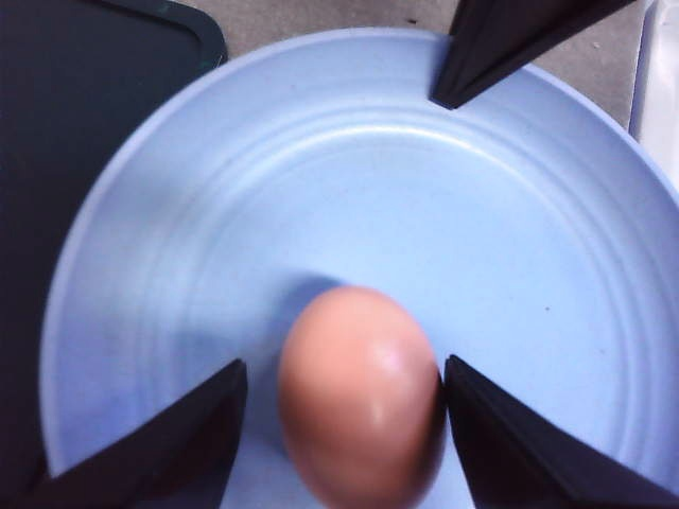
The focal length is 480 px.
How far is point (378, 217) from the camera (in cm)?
17.9
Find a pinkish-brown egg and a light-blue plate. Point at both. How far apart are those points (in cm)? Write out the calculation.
Pinkish-brown egg: pixel (362, 408), depth ≈ 11.0 cm
Light-blue plate: pixel (302, 172), depth ≈ 17.7 cm
Gap in the image plane ≈ 6.9 cm
Depth gap = 17.7 − 11.0 = 6.7 cm
Total distance = √(gap in the image plane² + depth gap²) = √(6.9² + 6.7²) = 9.6 cm
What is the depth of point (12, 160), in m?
0.234
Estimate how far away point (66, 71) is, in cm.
25.0
